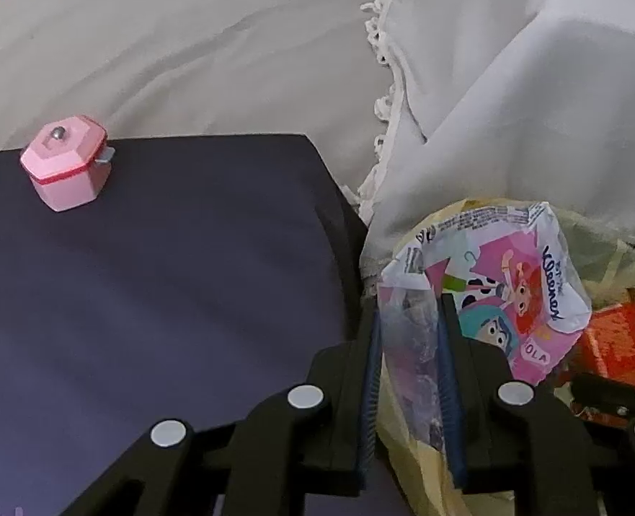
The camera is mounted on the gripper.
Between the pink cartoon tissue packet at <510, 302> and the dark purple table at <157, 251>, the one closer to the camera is the pink cartoon tissue packet.
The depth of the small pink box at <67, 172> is 256 millimetres.
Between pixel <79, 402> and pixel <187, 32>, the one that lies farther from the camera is pixel <187, 32>.
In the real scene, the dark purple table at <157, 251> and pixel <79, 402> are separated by 104 millimetres, point to point.
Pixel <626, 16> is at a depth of 213 millimetres.
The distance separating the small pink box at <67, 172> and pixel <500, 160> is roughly 298 millimetres.
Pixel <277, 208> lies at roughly 288 millimetres from the camera.
